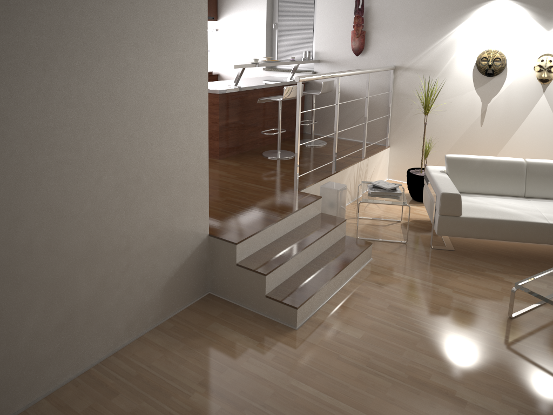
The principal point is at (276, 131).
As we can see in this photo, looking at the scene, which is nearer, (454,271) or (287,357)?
(287,357)

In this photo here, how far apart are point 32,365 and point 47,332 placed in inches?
6.2

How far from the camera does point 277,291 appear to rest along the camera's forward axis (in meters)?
3.20

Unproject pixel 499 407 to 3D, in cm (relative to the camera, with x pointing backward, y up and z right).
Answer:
(-243, -142, 115)

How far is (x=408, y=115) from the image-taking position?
6.00m

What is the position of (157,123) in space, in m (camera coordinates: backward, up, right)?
(-2.83, 0.05, -0.71)

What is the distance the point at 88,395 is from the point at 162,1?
7.09 ft

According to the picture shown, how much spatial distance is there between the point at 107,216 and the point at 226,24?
208 inches

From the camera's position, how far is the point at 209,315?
317 cm

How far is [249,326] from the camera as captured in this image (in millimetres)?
3059

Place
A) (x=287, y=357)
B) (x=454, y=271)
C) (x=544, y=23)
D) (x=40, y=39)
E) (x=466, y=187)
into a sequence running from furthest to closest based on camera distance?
(x=544, y=23), (x=466, y=187), (x=454, y=271), (x=287, y=357), (x=40, y=39)

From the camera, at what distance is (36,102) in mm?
2198

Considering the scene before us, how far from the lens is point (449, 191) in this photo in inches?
159

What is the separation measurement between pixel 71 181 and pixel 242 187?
7.04 feet

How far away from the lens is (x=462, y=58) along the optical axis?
18.2 ft

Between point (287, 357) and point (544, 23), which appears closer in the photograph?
point (287, 357)

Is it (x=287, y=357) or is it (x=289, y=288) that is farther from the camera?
(x=289, y=288)

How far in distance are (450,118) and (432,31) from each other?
1061 mm

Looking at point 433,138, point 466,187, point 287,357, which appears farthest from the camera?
point 433,138

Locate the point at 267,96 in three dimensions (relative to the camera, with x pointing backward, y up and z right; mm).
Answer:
(-5523, 406, -110)

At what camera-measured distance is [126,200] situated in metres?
2.71

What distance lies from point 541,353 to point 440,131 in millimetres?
3267

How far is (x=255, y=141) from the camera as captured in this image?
19.3ft
